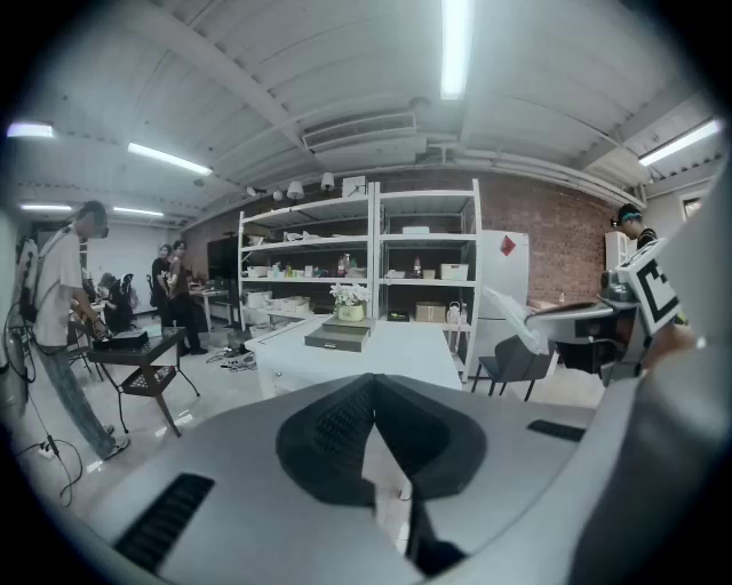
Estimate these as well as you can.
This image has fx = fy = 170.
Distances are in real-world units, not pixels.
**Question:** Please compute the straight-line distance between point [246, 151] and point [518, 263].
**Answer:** Looks like 367.1 cm.

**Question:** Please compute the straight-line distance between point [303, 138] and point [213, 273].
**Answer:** Looks like 291.3 cm.

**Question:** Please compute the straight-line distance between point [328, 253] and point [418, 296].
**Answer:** Looks like 138.8 cm.

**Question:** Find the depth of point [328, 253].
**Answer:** Somewhere near 242.8 cm.

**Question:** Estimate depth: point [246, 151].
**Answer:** About 176.5 cm.

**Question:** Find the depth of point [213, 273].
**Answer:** It's about 268.9 cm away.

